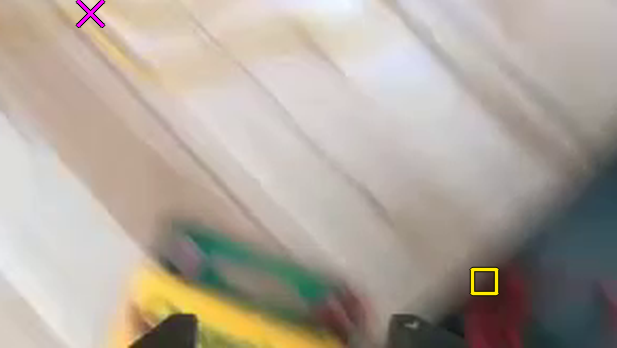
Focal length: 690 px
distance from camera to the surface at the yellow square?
22.0 cm
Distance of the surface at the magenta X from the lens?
23.1 cm
